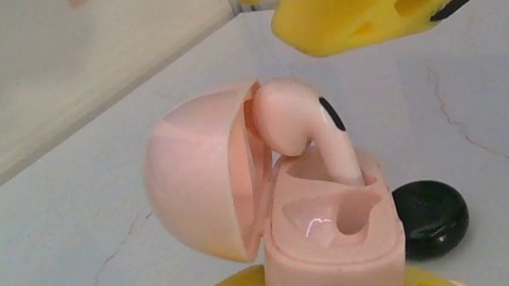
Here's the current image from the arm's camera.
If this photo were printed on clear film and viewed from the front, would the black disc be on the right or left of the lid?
right
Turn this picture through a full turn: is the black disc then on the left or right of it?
right
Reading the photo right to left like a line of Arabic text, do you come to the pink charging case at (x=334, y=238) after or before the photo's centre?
before
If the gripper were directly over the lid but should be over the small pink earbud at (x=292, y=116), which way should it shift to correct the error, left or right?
right
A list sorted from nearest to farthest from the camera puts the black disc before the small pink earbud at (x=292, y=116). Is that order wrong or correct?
wrong
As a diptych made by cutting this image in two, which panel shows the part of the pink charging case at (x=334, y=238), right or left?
right
